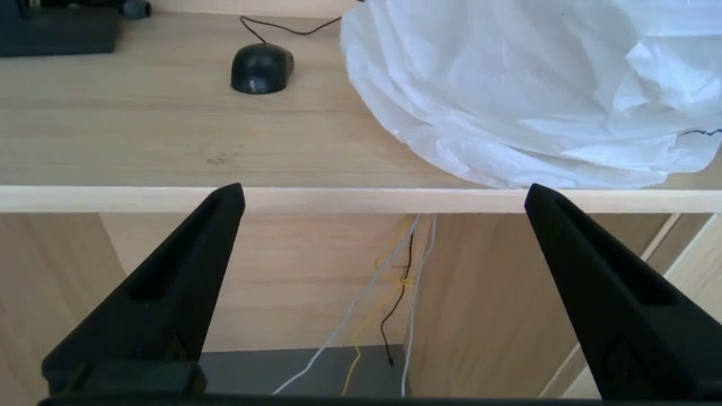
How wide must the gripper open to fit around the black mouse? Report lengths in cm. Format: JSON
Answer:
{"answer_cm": 5.4}
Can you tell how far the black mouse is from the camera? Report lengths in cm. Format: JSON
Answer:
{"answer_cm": 32.0}
